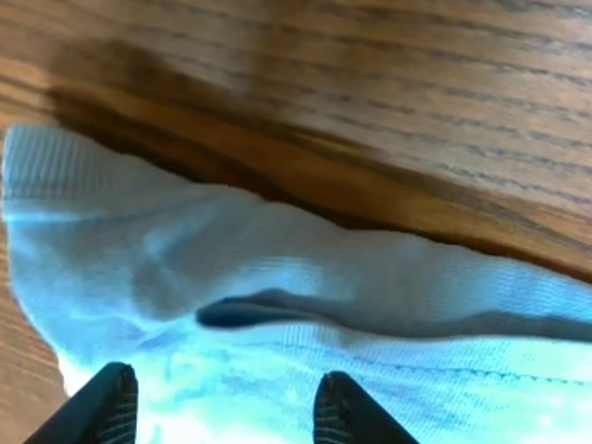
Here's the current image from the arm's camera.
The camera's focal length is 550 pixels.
- In this image, how far are the gripper's fingertips from the cloth seen at 574,394?
[a] 0.113 metres [b] 0.068 metres
- b
